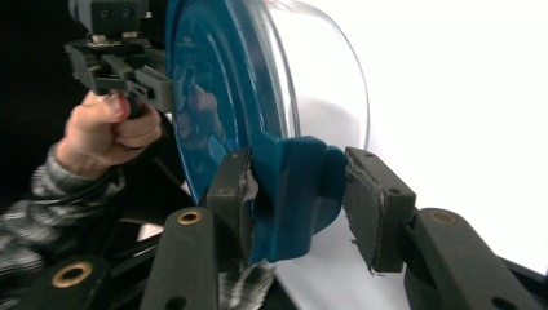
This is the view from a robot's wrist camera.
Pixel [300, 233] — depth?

9.5 cm.

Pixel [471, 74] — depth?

15.6 cm.

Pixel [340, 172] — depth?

9.7 cm.

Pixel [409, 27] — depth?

19.2 cm.

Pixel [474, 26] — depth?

16.1 cm.

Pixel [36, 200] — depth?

34.1 cm.

